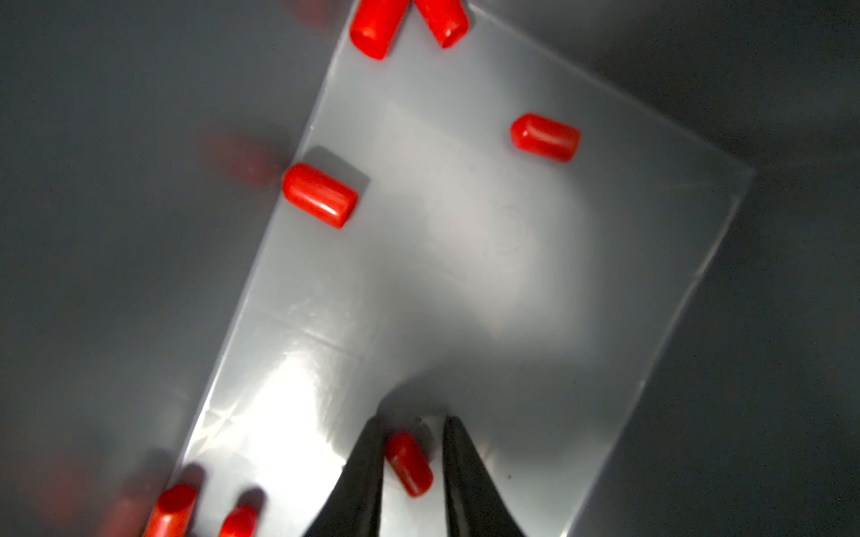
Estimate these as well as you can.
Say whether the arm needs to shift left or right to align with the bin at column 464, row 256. Right
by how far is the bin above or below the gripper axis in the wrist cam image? 49 mm up
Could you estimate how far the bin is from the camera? 91 mm
